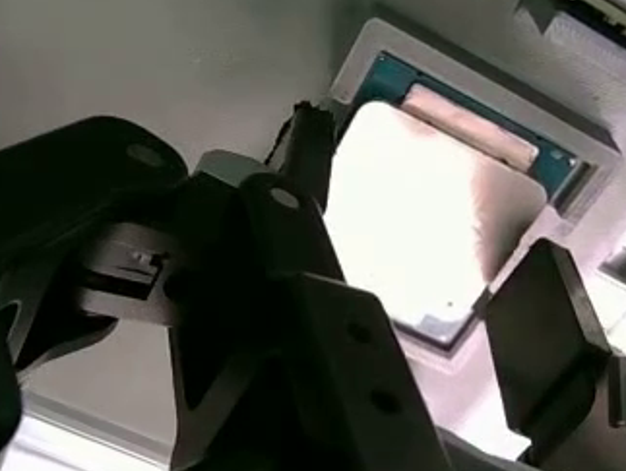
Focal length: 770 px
**Question:** distance the spot at pixel x=347, y=126 and the spot at pixel x=590, y=349
(Unit: centimetres) A rough figure will do.
**Answer:** about 6 centimetres

**Question:** How far does the spot at pixel x=590, y=349 lie from the point of view of this shot in centimetres? A rough figure will do.
**Answer:** about 12 centimetres

**Question:** For the log: distance between the spot at pixel x=161, y=338 and the cpu near x=421, y=219 in centimetres? A rough figure will do.
**Answer:** about 8 centimetres

**Question:** Tell me the distance from the viewpoint to the cpu near x=421, y=219. (Unit: centimetres) A rough figure will do.
**Answer:** about 16 centimetres

**Question:** Let me check the distance from the spot at pixel x=588, y=219 to the spot at pixel x=80, y=204. (Unit: centimetres) A rough figure will do.
**Answer:** about 11 centimetres

**Question:** Pick the farther one: the spot at pixel x=347, y=126 or the spot at pixel x=161, y=338.
**Answer:** the spot at pixel x=161, y=338

